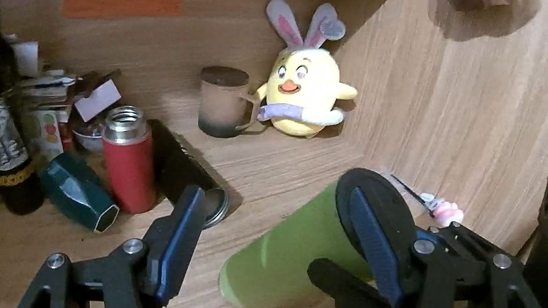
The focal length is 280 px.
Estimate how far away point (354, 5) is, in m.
0.54
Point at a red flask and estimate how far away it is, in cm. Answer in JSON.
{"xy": [126, 137], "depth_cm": 27.2}
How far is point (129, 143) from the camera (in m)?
0.27
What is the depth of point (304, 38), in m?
0.64
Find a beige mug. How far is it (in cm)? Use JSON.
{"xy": [224, 87], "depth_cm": 48.0}
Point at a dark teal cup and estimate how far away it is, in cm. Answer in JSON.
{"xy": [72, 185], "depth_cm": 24.8}
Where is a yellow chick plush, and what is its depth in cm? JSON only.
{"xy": [303, 87], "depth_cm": 52.4}
